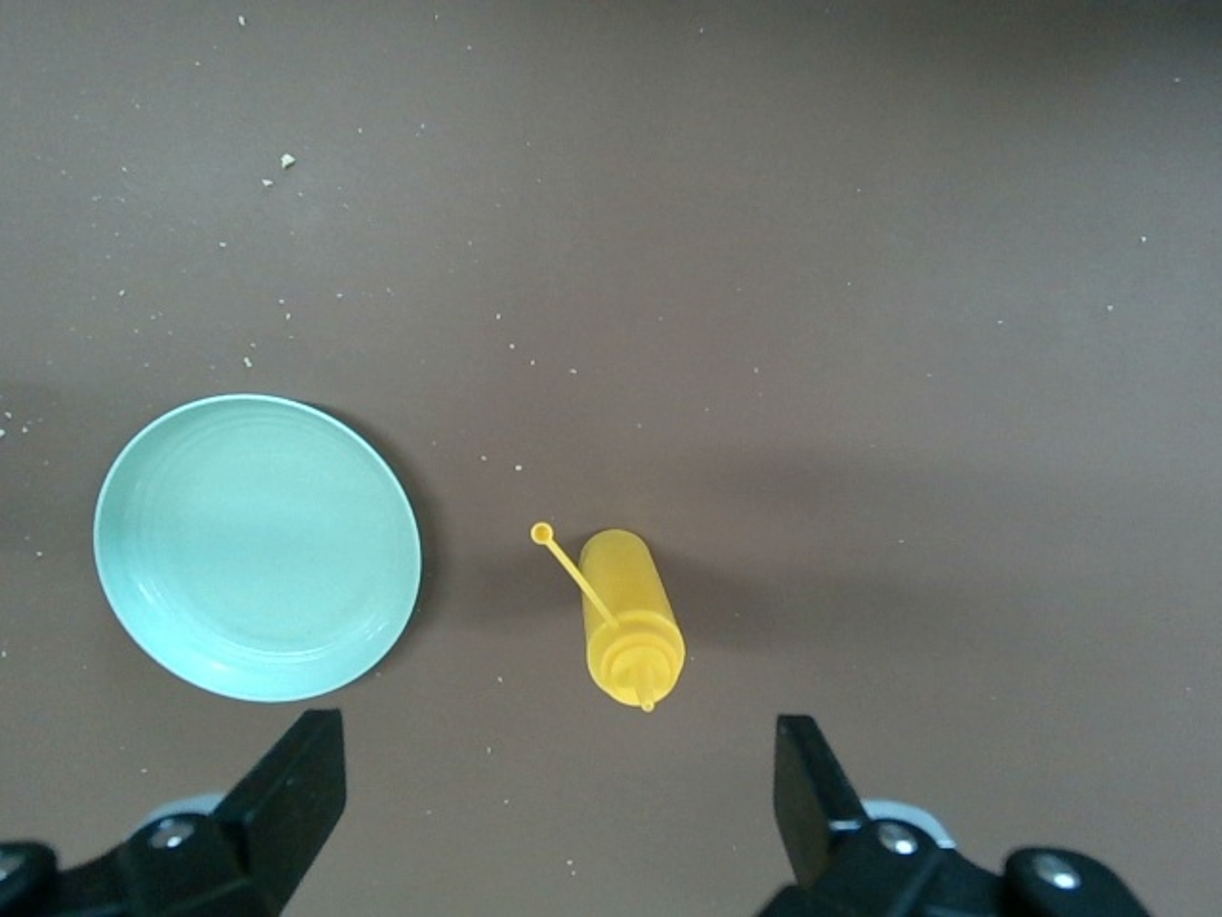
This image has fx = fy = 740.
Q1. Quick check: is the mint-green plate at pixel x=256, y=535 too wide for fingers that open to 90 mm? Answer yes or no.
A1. Yes.

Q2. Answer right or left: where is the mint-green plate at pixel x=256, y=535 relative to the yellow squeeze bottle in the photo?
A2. Left.

